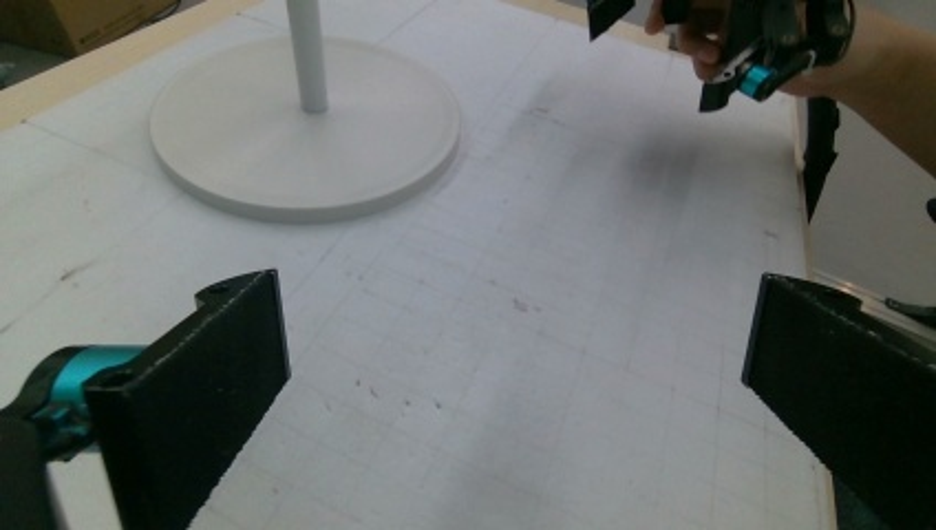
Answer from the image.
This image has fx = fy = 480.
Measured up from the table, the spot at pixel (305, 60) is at 0.050 meters.
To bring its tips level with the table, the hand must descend 0.122 meters.
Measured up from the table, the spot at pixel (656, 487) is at 0.000 meters.
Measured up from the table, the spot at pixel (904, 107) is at 0.072 meters.
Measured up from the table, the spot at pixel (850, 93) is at 0.073 meters.
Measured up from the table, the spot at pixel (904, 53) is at 0.102 meters.
